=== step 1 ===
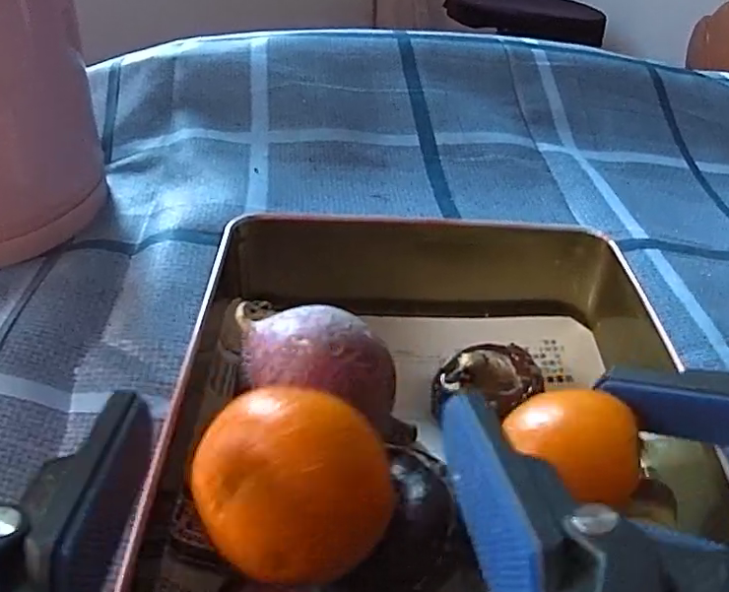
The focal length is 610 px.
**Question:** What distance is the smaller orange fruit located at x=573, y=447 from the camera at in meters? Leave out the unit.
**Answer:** 0.137

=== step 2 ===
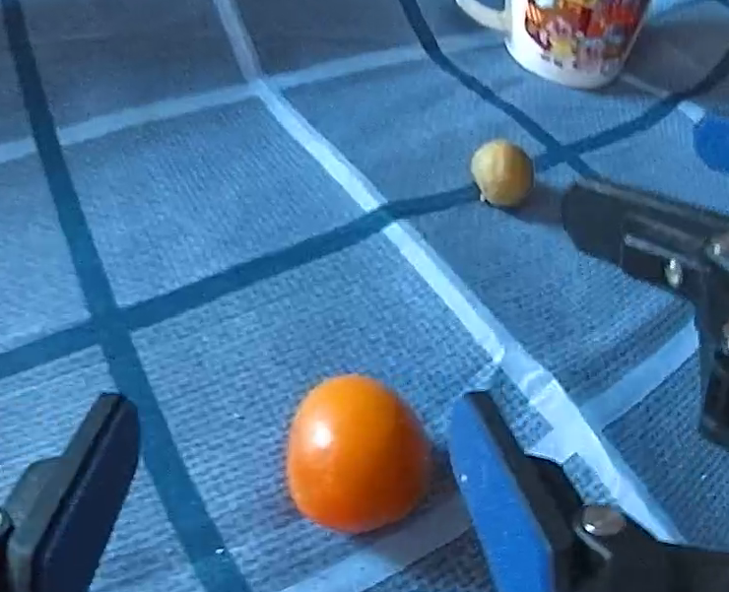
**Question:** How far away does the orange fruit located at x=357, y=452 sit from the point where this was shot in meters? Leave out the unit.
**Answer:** 0.130

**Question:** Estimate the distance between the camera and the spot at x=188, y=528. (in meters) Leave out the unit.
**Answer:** 0.142

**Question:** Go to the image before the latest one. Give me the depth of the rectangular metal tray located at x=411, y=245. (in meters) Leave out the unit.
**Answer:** 0.232

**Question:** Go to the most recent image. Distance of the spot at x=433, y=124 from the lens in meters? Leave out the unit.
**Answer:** 0.271

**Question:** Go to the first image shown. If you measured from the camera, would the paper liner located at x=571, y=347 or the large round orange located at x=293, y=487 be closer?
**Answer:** large round orange

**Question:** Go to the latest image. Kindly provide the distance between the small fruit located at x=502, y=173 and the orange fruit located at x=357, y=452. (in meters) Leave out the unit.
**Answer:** 0.136

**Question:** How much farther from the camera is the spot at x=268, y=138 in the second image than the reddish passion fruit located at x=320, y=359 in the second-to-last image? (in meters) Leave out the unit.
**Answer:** 0.090

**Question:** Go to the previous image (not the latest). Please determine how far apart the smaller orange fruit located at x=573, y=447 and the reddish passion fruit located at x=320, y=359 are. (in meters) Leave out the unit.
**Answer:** 0.070

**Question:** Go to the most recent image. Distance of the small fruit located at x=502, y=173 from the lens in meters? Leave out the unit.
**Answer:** 0.225

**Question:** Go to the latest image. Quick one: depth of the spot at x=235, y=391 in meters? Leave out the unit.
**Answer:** 0.171

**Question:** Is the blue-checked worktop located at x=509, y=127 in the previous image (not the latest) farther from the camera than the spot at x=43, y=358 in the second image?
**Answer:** Yes

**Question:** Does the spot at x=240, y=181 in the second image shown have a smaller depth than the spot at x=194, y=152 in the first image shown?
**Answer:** Yes

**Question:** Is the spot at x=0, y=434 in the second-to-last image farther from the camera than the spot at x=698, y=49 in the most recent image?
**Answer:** No

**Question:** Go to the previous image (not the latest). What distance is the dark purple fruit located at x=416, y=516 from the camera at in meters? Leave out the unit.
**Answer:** 0.139

